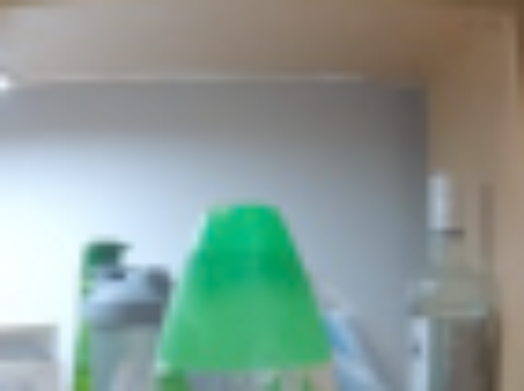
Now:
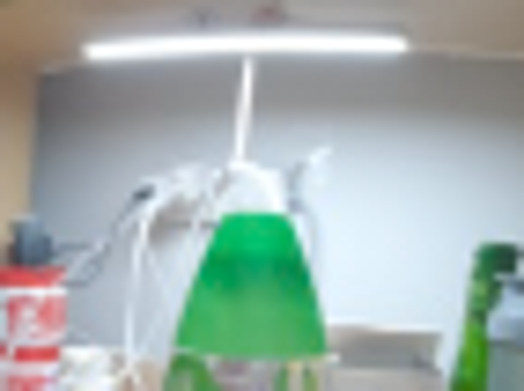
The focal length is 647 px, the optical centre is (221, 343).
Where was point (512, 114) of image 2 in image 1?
[134, 128]
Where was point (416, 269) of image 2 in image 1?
[55, 275]
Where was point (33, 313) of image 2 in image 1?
out of view
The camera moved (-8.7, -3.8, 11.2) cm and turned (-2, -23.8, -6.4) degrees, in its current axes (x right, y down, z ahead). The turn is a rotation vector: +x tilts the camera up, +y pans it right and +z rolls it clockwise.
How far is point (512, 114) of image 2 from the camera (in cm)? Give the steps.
Match in image 1: (134, 128)
Lens distortion: too large to triangulate
Depth ≈ 68.1 cm
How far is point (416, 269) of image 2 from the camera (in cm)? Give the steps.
Match in image 1: (55, 275)
Lens distortion: too large to triangulate
Depth ≈ 75.7 cm
